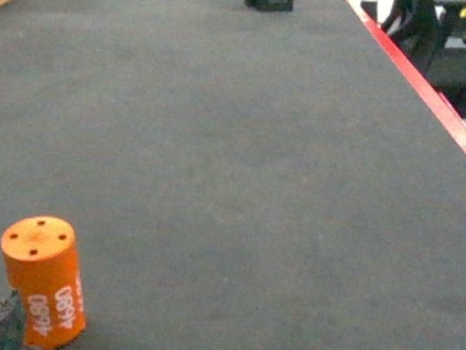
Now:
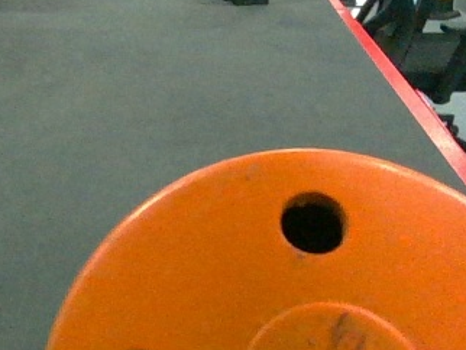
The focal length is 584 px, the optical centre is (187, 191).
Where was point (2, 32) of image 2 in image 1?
[31, 31]
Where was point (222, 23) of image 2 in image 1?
[246, 28]
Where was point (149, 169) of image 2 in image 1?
[173, 159]
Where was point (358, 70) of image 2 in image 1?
[380, 73]
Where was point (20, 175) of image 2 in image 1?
[48, 160]
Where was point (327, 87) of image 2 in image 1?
[350, 88]
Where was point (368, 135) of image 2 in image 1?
[390, 133]
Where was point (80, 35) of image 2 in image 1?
[107, 35]
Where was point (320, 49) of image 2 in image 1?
[343, 54]
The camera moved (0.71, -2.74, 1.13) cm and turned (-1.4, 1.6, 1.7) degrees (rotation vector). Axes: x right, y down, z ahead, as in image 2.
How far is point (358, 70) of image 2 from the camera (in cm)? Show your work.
Same point in image 1: (380, 73)
Lens distortion: small
With the camera's turn undone = (380, 73) rotated by (1.4, -1.6, -1.7) degrees = (359, 54)
Parallax in y = 54 − 70 = -16 px
Pixels from centre = 54 − 191 = -137 px
Depth = (focal length × move down − pixels from centre × move ahead) / parallax = (584 × (-2.74) − (-137) × 1.13) / (-16) = (-1600.16 − (-154.81)) / (-16) = -1445.35 / (-16) = 90.3 cm
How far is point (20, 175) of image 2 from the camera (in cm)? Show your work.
Same point in image 1: (48, 160)
Lens distortion: small
With the camera's turn undone = (48, 160) rotated by (1.4, -1.6, -1.7) degrees = (29, 150)
Parallax in y = 150 − 175 = -25 px
Pixels from centre = 150 − 191 = -41 px
Depth = (focal length × move down − pixels from centre × move ahead) / parallax = (584 × (-2.74) − (-41) × 1.13) / (-25) = (-1600.16 − (-46.33)) / (-25) = -1553.83 / (-25) = 62.2 cm
